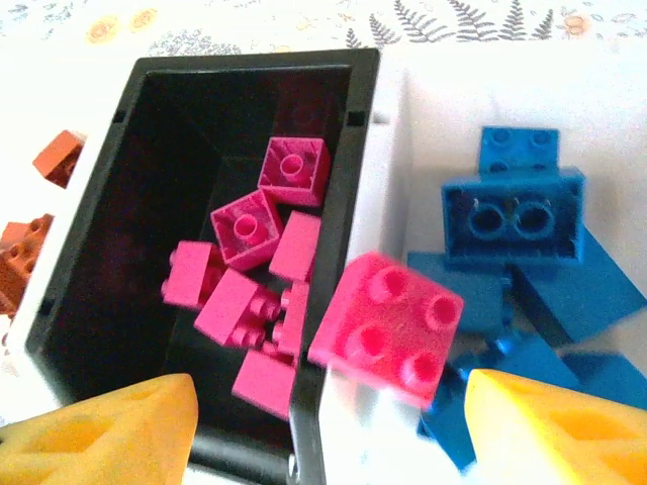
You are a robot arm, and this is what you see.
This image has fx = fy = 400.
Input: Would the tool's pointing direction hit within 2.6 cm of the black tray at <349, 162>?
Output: no
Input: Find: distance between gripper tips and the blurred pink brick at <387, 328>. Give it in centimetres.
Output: 2.3 cm
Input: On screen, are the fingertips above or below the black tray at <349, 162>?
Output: below
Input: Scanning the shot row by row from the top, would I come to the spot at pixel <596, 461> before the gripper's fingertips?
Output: no
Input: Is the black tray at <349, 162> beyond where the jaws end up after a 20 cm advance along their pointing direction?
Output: no
